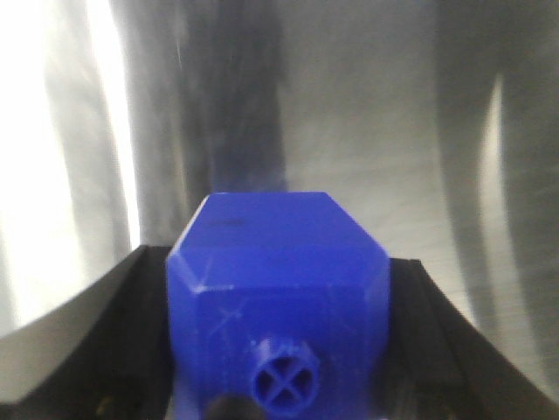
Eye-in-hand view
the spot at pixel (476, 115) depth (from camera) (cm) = 21.3
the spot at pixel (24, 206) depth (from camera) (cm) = 19.0
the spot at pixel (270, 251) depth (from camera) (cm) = 8.4
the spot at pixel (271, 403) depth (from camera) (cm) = 7.6
